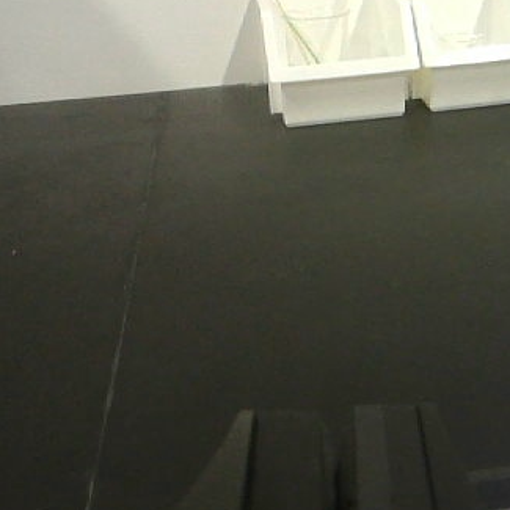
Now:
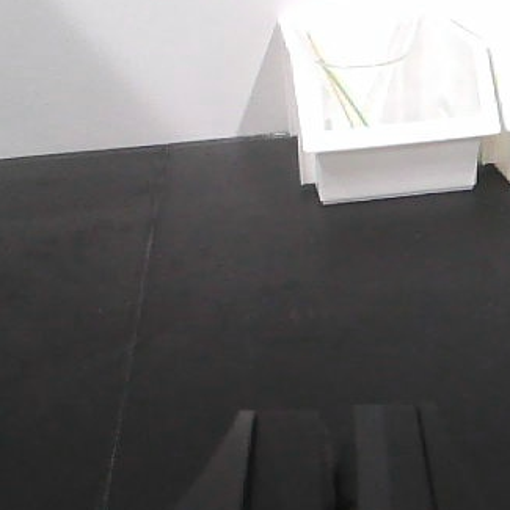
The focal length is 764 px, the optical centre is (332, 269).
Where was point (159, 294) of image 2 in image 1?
[163, 181]
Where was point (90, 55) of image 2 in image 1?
[103, 18]
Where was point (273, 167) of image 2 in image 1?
[250, 104]
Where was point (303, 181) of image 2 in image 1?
[272, 111]
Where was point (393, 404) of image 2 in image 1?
[324, 230]
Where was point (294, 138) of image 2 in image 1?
[266, 85]
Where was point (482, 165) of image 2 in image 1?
[411, 99]
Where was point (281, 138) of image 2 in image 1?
[257, 86]
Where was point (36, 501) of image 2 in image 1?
[89, 280]
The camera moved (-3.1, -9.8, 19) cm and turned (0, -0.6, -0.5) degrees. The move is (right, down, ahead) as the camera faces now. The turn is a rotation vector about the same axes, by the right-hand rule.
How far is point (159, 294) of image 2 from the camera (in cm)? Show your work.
Match in image 1: (163, 181)
Lens distortion: small
With the camera's turn undone = (163, 181) rotated by (0, 0.6, 0.5) degrees = (172, 180)
Shift in y = 180 - 294 = -114 px
Pixels from centre = 180 - 269 = -89 px
Depth = (focal length * move down - pixels from centre * move ahead) / shift = (764 * (-9.8) - (-89) * 19) / (-114) = (-7487.2 - (-1691)) / (-114) = -5796.2 / (-114) = 50.8 cm
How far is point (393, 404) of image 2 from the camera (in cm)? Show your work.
Match in image 1: (324, 230)
Lens distortion: small
With the camera's turn undone = (324, 230) rotated by (0, 0.6, 0.5) degrees = (332, 230)
Shift in y = 230 - 404 = -174 px
Pixels from centre = 230 - 269 = -39 px
Depth = (focal length * move down - pixels from centre * move ahead) / shift = (764 * (-9.8) - (-39) * 19) / (-174) = (-7487.2 - (-741)) / (-174) = -6746.2 / (-174) = 38.8 cm
